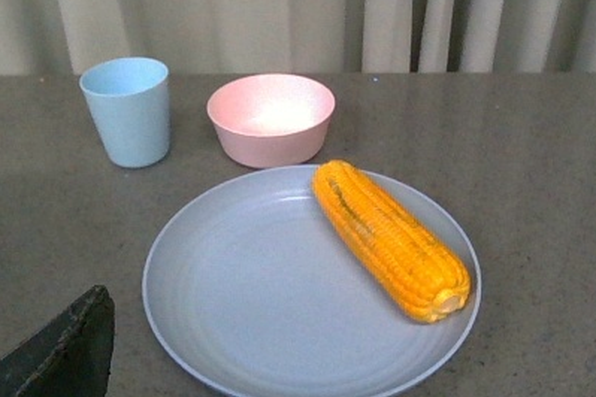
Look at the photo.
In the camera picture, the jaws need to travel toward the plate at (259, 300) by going down.
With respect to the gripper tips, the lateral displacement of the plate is 4.2 cm to the left.
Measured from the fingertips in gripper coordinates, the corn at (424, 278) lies 6.4 cm to the right, 17.6 cm down and 21.1 cm forward.
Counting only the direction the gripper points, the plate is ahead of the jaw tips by 23.1 cm.
